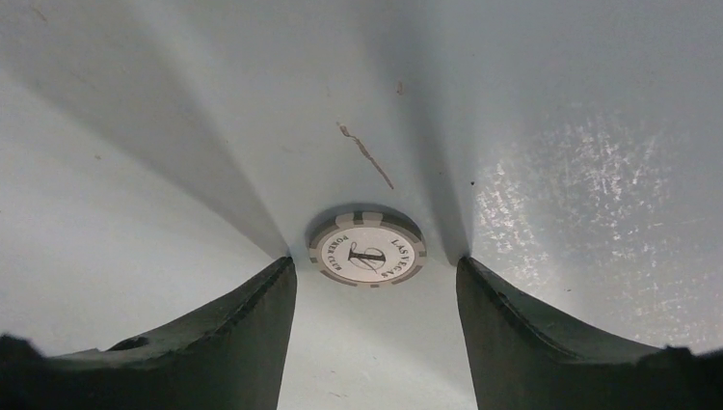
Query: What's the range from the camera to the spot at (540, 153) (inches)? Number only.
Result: 4.3
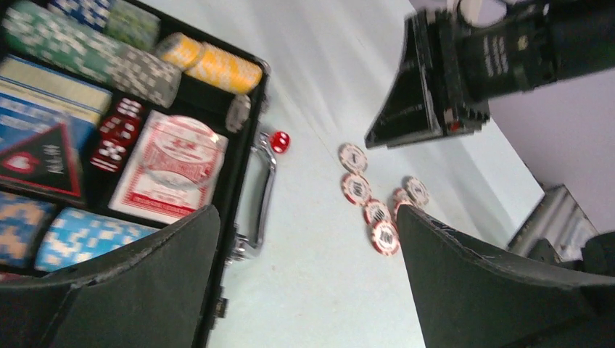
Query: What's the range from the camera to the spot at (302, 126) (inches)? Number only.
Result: 14.5
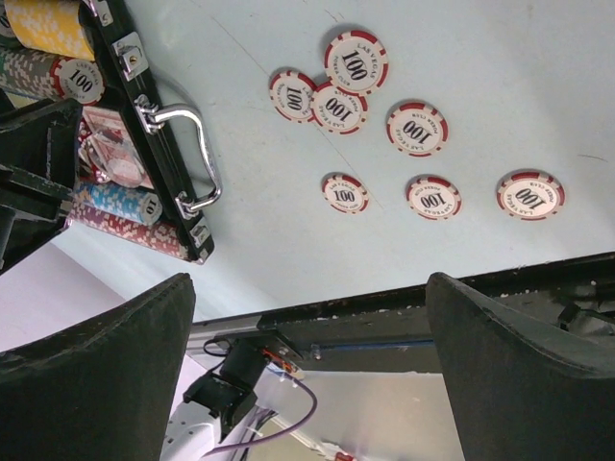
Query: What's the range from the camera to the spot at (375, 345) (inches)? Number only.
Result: 20.1
